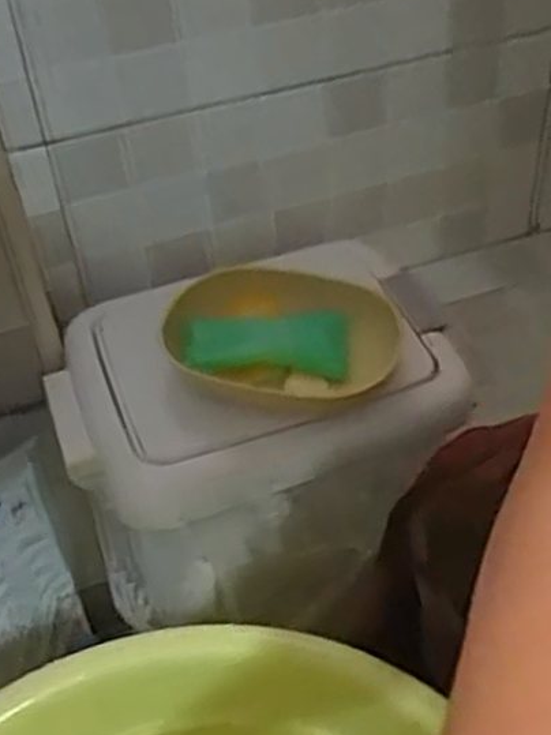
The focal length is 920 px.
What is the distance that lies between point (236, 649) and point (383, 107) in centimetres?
76.0

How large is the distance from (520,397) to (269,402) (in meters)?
0.723

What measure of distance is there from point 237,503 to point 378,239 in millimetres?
717

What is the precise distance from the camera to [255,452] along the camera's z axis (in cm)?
57.0

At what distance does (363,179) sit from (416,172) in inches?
2.85

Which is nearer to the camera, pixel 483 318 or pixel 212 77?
pixel 212 77

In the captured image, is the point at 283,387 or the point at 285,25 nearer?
the point at 283,387

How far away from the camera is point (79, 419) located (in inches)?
23.87

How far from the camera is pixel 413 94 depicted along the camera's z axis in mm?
1089

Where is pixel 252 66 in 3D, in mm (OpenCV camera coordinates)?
(-25, -330, 999)

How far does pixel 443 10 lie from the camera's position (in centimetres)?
103.6

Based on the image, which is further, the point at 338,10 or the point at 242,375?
the point at 338,10

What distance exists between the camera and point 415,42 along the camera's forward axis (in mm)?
1050

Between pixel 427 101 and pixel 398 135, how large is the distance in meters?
0.052

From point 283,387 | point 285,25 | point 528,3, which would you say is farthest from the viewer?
point 528,3

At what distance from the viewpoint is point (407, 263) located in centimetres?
125.8

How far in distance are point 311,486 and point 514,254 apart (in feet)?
2.654

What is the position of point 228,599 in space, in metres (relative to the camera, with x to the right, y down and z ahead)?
(-0.032, 0.156, 0.628)

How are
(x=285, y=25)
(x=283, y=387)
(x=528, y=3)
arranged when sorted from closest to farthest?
(x=283, y=387) → (x=285, y=25) → (x=528, y=3)

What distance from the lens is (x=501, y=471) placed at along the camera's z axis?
405 millimetres

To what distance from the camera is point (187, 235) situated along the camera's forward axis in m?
1.109

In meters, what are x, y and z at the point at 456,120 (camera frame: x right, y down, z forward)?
(0.223, -0.304, 1.123)

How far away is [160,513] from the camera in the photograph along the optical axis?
1.842 feet
